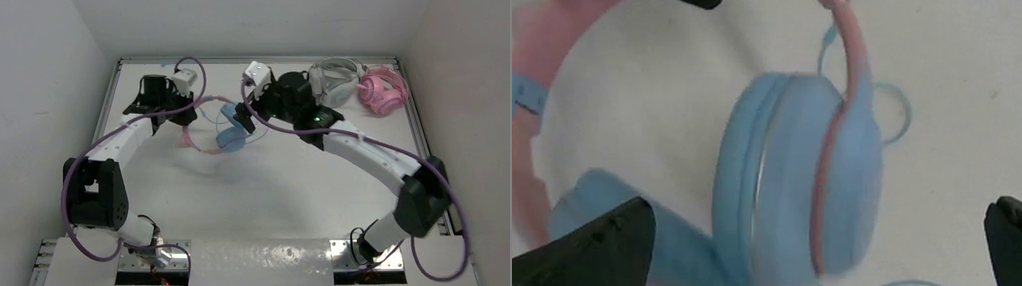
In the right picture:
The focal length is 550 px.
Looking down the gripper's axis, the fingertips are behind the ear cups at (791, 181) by 4.9 centimetres.
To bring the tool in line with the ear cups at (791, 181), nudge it left.
